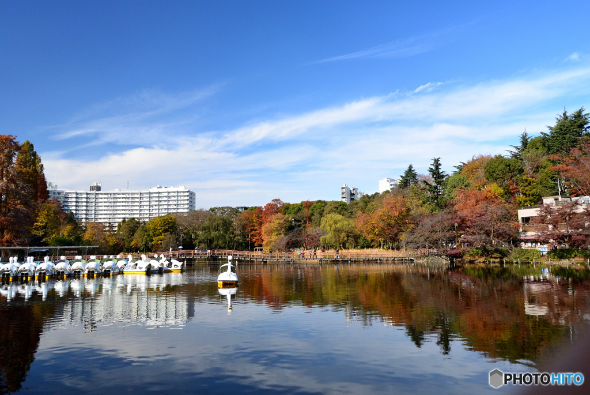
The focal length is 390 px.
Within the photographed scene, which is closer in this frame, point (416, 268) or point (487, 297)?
point (487, 297)

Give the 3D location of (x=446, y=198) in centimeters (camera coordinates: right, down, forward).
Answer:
(2073, 8, 5331)

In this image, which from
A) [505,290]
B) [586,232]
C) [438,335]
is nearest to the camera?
[438,335]

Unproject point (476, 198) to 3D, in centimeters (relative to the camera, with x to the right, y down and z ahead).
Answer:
(2037, 6, 4388)

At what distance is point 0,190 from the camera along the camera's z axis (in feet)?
119

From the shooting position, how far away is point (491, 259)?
131ft

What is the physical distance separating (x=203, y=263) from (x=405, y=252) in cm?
3044

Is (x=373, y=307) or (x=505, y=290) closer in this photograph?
(x=373, y=307)

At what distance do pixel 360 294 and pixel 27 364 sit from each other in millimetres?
15424

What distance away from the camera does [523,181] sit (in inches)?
1874

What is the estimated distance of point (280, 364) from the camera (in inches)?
387

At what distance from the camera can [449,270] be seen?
116ft

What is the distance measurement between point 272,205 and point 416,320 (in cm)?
5563

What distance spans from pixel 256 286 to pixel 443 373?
64.1 ft

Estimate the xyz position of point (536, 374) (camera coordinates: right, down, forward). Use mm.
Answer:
(5287, 3869, 8539)

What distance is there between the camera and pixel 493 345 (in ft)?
35.4

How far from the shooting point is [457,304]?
17.2m

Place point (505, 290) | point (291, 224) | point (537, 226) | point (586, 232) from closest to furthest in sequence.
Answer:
point (505, 290) → point (586, 232) → point (537, 226) → point (291, 224)

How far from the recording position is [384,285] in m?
25.4

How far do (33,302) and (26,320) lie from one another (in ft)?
18.2

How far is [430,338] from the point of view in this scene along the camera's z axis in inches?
461

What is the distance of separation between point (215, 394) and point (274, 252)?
53.5 meters

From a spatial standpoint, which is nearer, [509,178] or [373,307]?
[373,307]
